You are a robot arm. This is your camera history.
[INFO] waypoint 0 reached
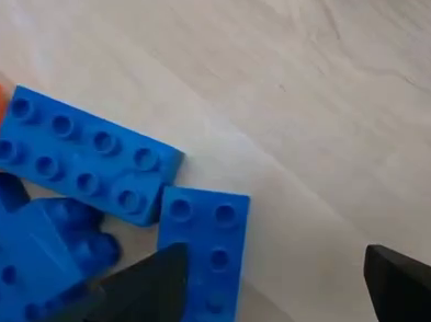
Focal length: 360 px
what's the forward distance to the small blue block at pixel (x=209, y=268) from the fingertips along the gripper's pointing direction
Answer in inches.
approx. 0.6 inches

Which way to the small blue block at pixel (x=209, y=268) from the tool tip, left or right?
left

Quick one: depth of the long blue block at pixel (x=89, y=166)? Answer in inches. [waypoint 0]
approx. 5.2 inches

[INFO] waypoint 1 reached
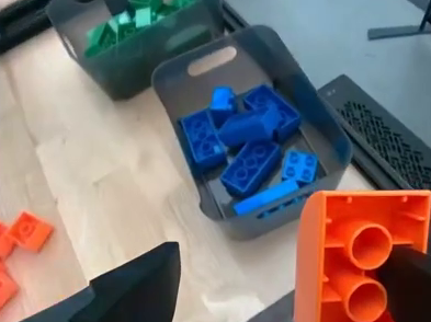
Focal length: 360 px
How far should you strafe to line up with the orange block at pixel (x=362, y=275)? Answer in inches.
right by 0.9 inches

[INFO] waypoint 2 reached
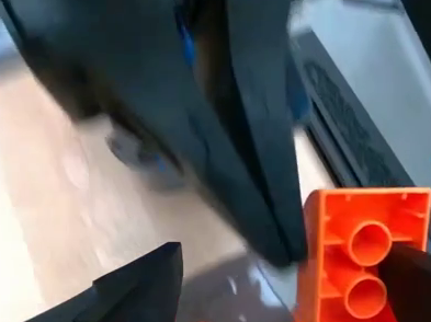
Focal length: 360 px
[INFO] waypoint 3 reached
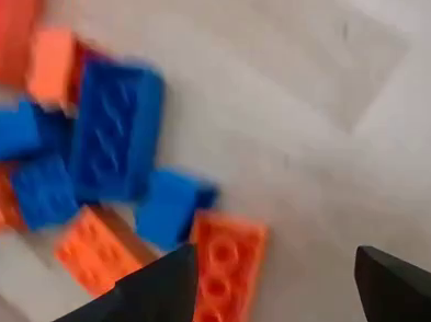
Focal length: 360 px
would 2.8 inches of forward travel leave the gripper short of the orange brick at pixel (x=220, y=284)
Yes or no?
no

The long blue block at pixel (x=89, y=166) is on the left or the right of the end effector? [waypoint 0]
left

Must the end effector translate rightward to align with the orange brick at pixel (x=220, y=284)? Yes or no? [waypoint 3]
no

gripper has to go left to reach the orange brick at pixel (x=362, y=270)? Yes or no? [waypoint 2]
no

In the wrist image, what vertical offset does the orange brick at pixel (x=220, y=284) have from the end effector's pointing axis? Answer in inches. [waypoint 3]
down by 1.5 inches

